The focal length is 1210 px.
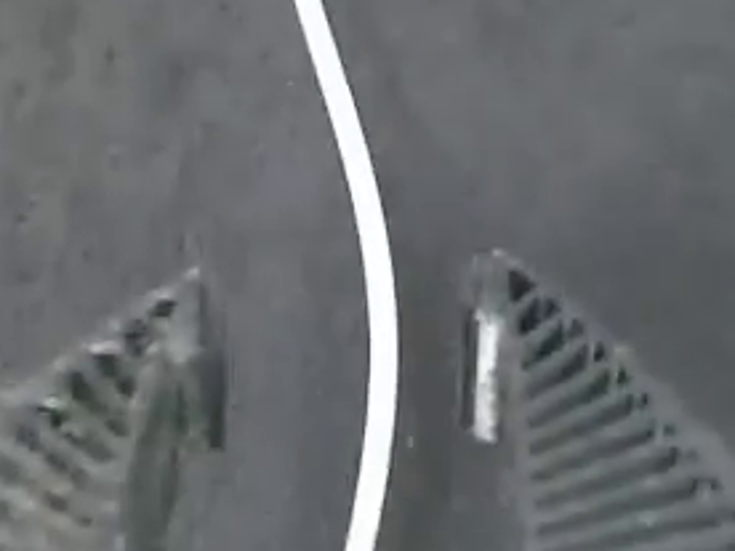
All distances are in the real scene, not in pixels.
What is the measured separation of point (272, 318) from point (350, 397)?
0.048ft

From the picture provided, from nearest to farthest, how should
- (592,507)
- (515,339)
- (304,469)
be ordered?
(592,507)
(515,339)
(304,469)

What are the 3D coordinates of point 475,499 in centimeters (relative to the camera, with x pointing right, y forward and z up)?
(1.4, 16.1, -2.9)

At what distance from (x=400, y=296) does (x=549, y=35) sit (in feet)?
0.138

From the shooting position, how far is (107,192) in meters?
0.159

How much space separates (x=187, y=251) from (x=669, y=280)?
65 mm

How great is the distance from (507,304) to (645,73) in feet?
0.187

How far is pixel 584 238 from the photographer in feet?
0.543

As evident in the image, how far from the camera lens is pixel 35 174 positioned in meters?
0.158

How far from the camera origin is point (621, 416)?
4.26 inches

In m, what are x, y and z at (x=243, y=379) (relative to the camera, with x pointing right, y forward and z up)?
(-0.016, 0.159, -0.014)

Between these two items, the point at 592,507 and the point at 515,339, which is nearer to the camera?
the point at 592,507

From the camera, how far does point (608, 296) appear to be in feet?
0.543

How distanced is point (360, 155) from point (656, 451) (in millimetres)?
68

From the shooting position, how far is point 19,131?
0.517 feet

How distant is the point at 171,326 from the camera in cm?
12.2

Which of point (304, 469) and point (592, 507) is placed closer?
point (592, 507)

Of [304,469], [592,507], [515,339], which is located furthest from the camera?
[304,469]

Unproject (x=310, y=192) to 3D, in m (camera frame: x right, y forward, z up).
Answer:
(-0.008, 0.162, 0.011)

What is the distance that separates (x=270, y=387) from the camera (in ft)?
0.523

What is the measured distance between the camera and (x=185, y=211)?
0.524 feet

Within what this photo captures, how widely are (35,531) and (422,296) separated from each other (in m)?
0.077
